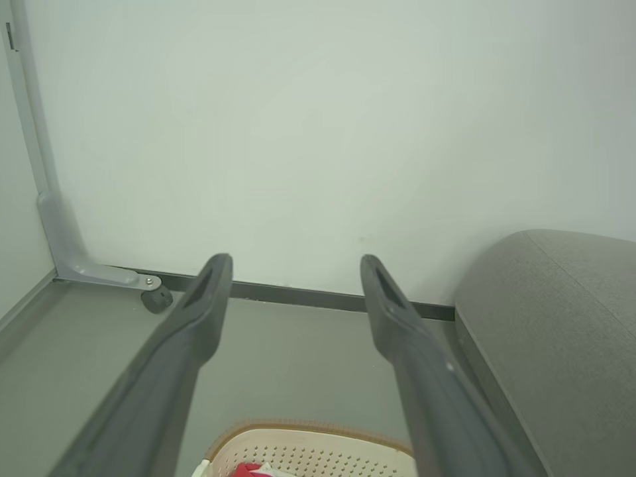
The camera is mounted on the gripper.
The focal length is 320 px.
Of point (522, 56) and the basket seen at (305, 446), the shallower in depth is the basket seen at (305, 446).
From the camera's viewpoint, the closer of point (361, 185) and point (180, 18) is point (180, 18).
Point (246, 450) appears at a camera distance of 40.2 centimeters.
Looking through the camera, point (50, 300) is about 62.3 centimeters away.
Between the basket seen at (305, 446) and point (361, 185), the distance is 46.4 centimeters.
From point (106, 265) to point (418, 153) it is 69.2 centimeters.
